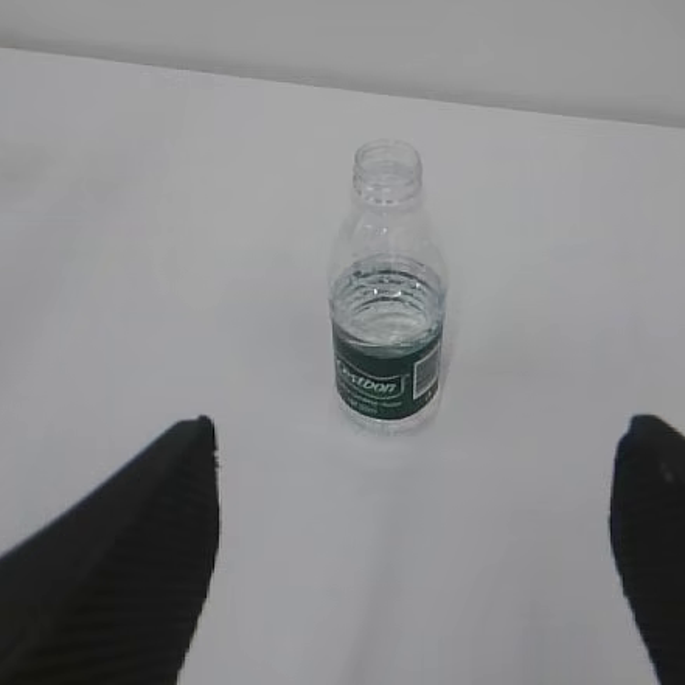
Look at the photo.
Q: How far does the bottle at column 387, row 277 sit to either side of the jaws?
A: That's 0.6cm left.
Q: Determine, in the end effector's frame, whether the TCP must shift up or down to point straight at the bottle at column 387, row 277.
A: You'd move down.
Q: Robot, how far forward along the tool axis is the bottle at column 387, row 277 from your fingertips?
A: That'd be 21.8cm.
